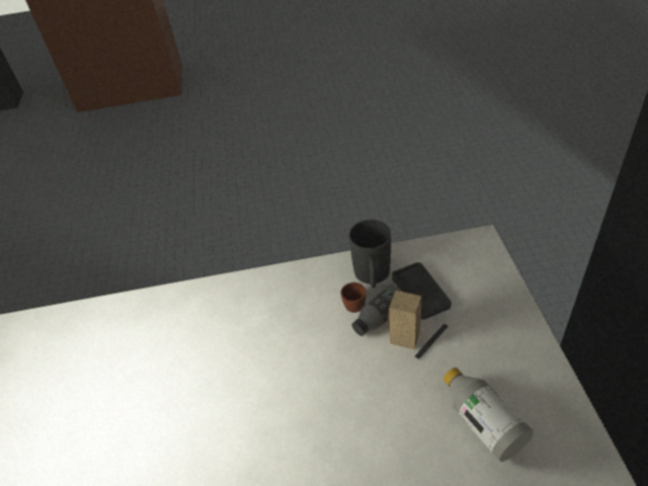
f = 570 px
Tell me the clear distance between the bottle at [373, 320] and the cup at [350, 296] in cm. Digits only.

1.0

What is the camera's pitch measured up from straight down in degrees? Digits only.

45

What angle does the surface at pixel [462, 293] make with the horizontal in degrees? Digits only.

0

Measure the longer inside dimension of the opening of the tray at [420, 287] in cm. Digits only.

11.3

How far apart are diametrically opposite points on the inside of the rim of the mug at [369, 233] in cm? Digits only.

7.3

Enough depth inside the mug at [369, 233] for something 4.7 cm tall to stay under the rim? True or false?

True

